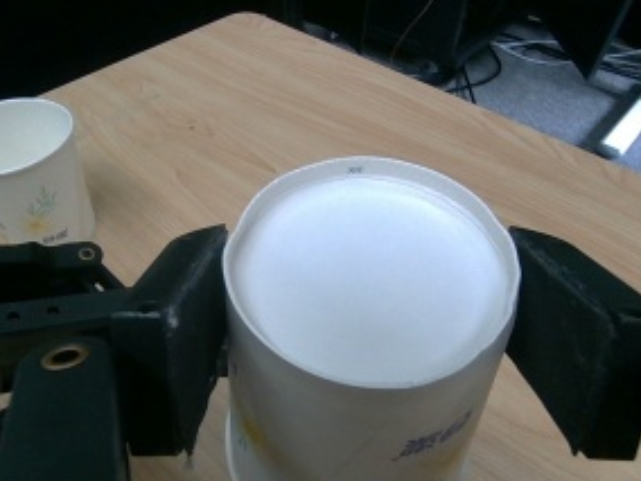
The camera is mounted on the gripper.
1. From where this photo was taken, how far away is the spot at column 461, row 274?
3.4 inches
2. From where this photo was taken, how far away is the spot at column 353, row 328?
3.1 inches
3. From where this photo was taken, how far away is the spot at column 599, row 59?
56.3 inches
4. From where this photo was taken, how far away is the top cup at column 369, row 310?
3.2 inches
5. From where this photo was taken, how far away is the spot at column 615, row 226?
13.9 inches
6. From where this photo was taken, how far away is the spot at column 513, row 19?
71.4 inches
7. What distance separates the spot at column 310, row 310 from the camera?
3.2 inches
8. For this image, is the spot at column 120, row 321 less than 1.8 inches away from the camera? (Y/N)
N
